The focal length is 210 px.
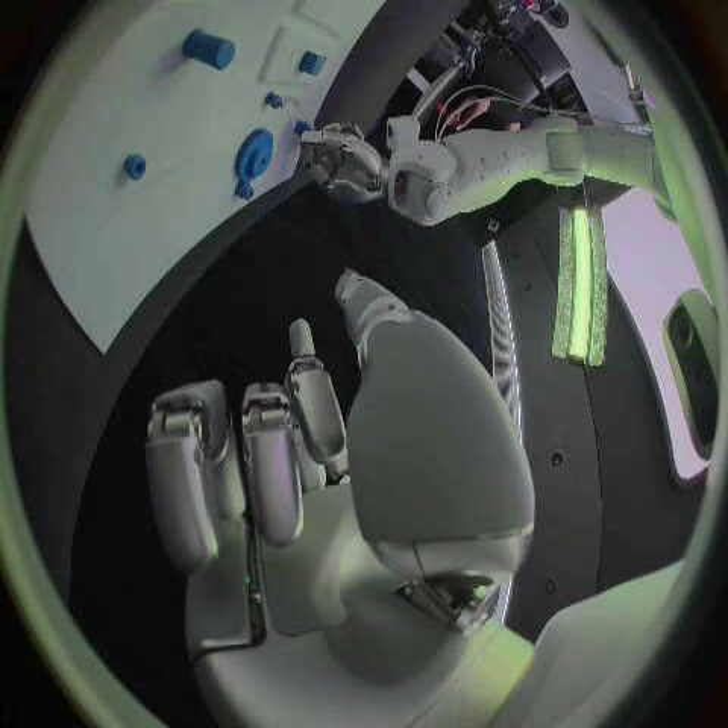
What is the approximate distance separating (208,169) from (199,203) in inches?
1.39

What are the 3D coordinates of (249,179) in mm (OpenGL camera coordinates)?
(-144, 191, -204)

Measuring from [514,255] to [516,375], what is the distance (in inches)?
54.61

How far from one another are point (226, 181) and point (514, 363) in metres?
2.222

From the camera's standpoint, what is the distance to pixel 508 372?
1665 millimetres

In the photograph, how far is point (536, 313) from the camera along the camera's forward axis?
1.590 m

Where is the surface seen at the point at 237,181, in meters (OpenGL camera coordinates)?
(-0.161, 0.190, -0.200)

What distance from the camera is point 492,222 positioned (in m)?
2.385

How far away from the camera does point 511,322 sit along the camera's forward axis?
71.73 inches

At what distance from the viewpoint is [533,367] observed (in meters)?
1.462

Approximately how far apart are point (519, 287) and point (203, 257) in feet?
8.834

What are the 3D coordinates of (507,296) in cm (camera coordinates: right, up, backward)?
(173.1, 61.4, -198.5)

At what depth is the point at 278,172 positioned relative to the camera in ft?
0.914

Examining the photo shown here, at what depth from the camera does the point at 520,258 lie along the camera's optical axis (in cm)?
195.4

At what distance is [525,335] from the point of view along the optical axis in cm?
162.6

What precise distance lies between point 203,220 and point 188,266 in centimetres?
7.3

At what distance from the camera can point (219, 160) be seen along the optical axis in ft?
0.481
